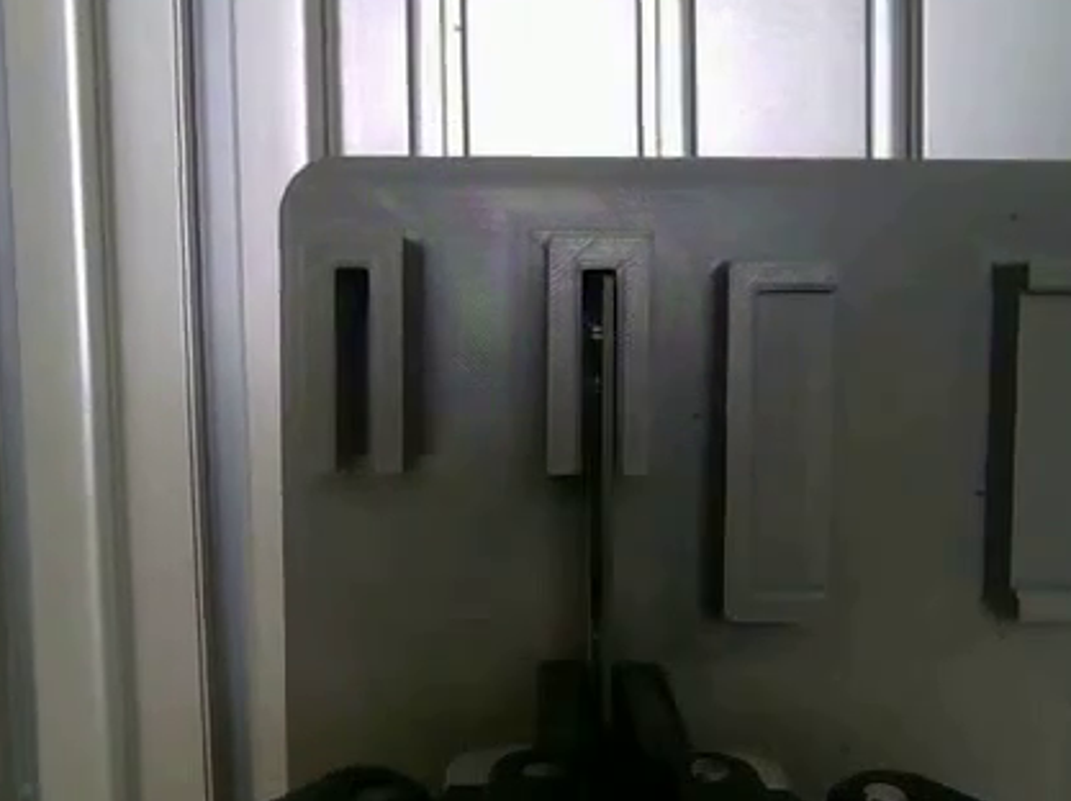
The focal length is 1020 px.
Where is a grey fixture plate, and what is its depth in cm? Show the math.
Location: (437, 553)
Edges: (816, 786), (820, 163)
Size in pixels = √((820 - 816)² + (786 - 163)²) = 623 px
Real size ≈ 10.6 cm
Distance from the camera = focal length · real size / size in pixels = 1020 · 10.6 / 623 = 17.4 cm
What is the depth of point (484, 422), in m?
0.170
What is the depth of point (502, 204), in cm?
16.9
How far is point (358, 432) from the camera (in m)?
0.152
